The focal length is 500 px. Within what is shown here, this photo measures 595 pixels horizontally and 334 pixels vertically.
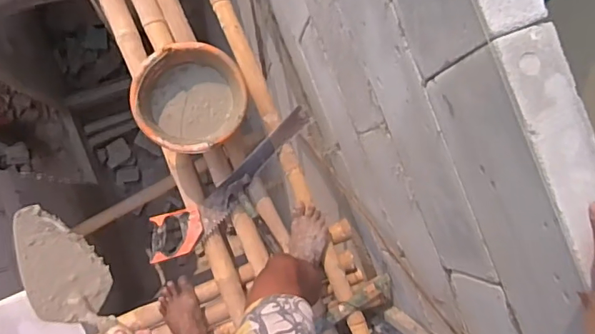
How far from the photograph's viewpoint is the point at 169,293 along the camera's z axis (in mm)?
1276

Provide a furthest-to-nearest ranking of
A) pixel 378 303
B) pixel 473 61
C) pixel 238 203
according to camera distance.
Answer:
1. pixel 378 303
2. pixel 238 203
3. pixel 473 61

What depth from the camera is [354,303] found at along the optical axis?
128.7cm

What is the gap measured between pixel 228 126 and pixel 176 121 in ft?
0.418

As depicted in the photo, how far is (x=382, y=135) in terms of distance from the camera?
3.197 feet

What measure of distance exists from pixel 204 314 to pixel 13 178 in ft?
5.335

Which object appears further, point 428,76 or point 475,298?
point 475,298

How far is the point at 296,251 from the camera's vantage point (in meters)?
1.232

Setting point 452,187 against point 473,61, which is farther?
point 452,187

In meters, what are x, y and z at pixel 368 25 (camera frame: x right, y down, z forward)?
(0.119, -0.238, 0.843)

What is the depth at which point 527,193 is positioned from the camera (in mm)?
588

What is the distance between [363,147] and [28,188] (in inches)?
82.42

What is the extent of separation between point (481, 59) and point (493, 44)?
0.030 metres

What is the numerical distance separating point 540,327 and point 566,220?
0.696ft

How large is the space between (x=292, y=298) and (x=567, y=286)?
373 millimetres

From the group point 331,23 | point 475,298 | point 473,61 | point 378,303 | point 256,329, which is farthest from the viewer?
point 378,303

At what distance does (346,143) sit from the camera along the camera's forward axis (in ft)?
4.125

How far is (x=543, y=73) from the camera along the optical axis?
1.796 feet

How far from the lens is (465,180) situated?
72.3cm

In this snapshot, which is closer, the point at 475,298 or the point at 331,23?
the point at 475,298

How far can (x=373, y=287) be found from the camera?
1289 millimetres

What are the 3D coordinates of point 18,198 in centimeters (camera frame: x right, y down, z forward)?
(-135.5, 15.2, 242.3)

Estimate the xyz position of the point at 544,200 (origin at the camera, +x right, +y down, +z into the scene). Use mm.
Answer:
(282, 38, 560)
